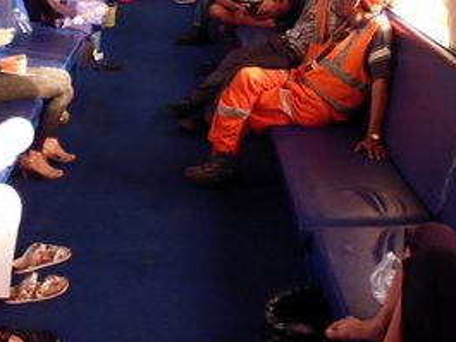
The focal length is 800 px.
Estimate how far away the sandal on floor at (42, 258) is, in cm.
428.5
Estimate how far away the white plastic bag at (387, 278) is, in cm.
309.2
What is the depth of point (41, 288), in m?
3.956
